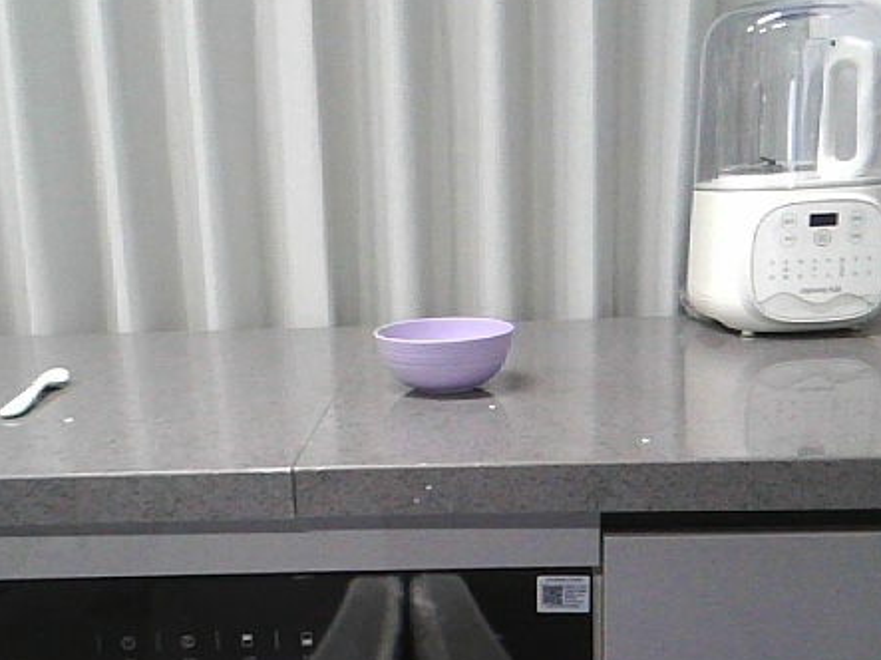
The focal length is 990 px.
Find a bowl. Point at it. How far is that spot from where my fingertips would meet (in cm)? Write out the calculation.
Where the fingertips would meet: at (412, 648), depth ≈ 12.0 cm
Bowl: at (442, 354), depth ≈ 90.0 cm
Ahead = object depth - fingertip depth = 90.0 - 12.0 = 78.0 cm
Right of the fingertips ≈ 2.8 cm
Down from the fingertips ≈ -7.3 cm
Distance = sqrt(ahead^2 + right^2 + down^2) = sqrt(78.0^2 + 2.8^2 + (-7.3)^2) = 78.4 cm
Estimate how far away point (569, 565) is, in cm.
75.4
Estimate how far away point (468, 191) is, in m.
1.327
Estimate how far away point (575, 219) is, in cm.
131.5
